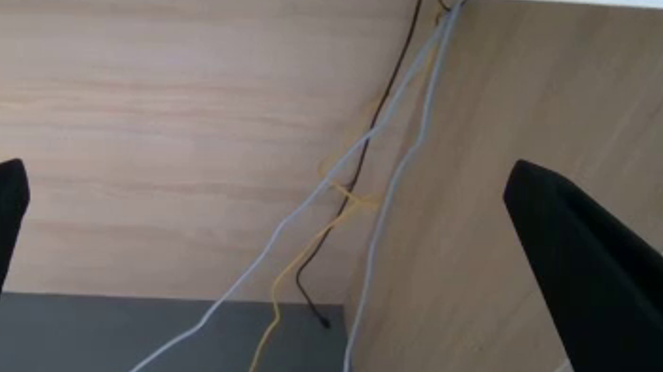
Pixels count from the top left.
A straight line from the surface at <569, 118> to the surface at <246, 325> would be 834 mm long.
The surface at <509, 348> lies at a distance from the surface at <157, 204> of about 648 mm.
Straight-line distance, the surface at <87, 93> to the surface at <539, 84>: 622 mm.
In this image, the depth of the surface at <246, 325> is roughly 1286 mm.
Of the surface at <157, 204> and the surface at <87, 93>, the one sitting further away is the surface at <157, 204>.
